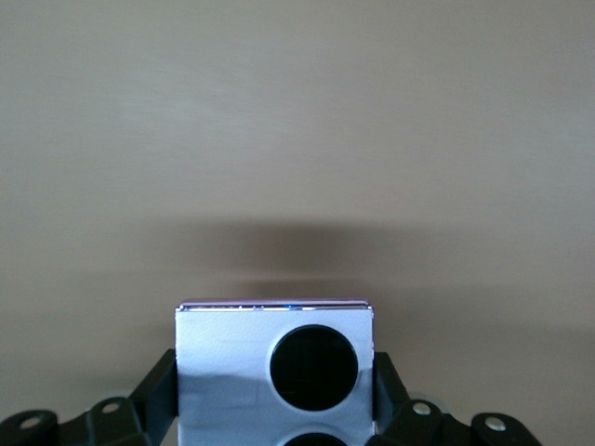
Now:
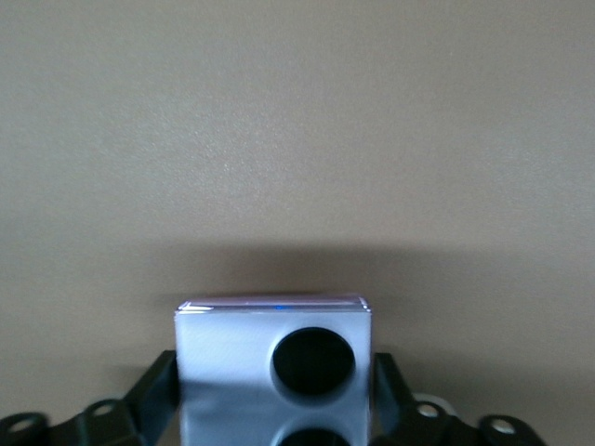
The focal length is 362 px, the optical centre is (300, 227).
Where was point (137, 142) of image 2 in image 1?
[338, 116]
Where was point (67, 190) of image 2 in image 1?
[288, 150]
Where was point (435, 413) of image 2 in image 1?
on the gripper
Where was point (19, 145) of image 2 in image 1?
[256, 117]
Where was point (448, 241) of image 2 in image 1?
[542, 187]
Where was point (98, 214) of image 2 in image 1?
[309, 167]
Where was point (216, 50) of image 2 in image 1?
[395, 50]
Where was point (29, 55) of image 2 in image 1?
[265, 52]
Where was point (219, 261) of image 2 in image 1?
[391, 201]
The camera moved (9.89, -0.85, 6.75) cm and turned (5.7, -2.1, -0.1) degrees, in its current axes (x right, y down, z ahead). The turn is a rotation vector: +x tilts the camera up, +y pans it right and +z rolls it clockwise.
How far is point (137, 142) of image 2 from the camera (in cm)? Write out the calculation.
Same point in image 1: (338, 116)
Lens distortion: small
Without the rotation = (338, 116) rotated by (-5.7, 2.1, 0.1) degrees = (351, 154)
Parallax in x = 351 − 137 = 214 px
Pixels from centre = 351 − 300 = 51 px
Depth = (focal length × move right − pixels from centre × move ahead) ÷ parallax = (362 × 9.89 − 51 × 6.75) ÷ 214 = (3580.18 − 344.25) ÷ 214 = 3235.93 ÷ 214 = 15.1 cm
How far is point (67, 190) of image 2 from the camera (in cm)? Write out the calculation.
Same point in image 1: (288, 150)
Lens distortion: small
Without the rotation = (288, 150) rotated by (-5.7, 2.1, 0.1) degrees = (301, 187)
Parallax in x = 301 − 67 = 234 px
Pixels from centre = 301 − 300 = 1 px
Depth = (focal length × move right − pixels from centre × move ahead) ÷ parallax = (362 × 9.89 − 1 × 6.75) ÷ 234 = (3580.18 − 6.75) ÷ 234 = 3573.43 ÷ 234 = 15.3 cm
